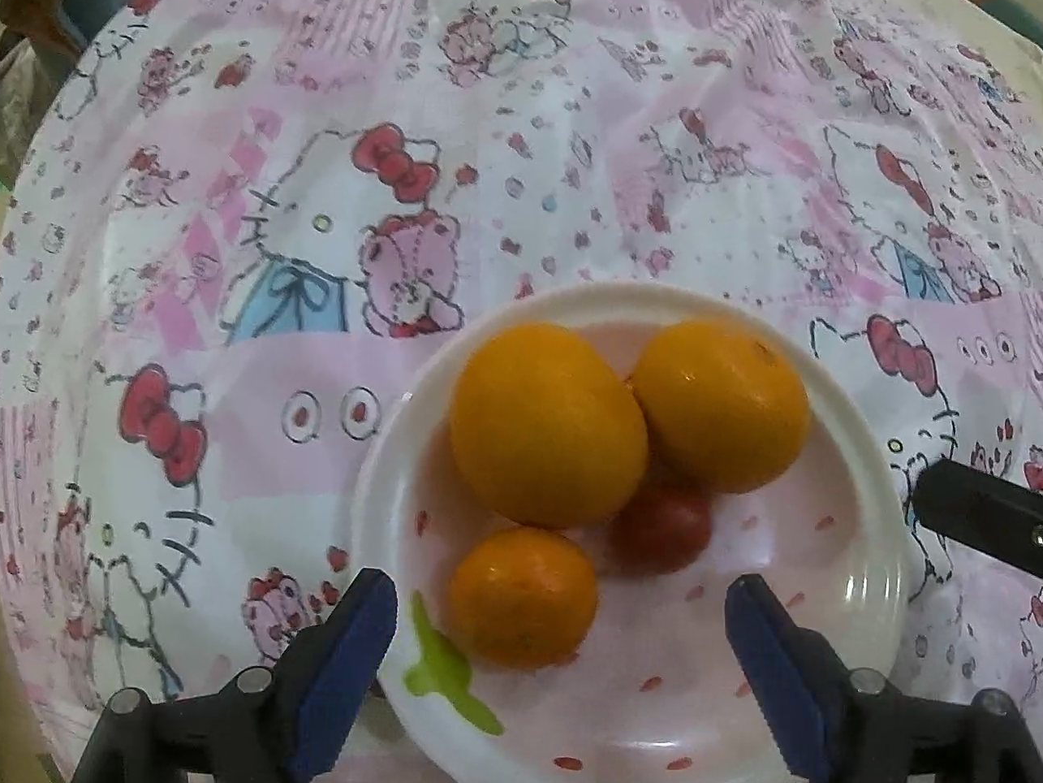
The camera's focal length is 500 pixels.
What's the minimum gripper opening that fits around the orange @ (545, 426)? Reply in plain English.
I'd say 0.06 metres.
Estimate how far the orange @ (545, 426) lies from the plate @ (644, 741) in the physical scene. Reply in plain English.
About 0.11 metres apart.
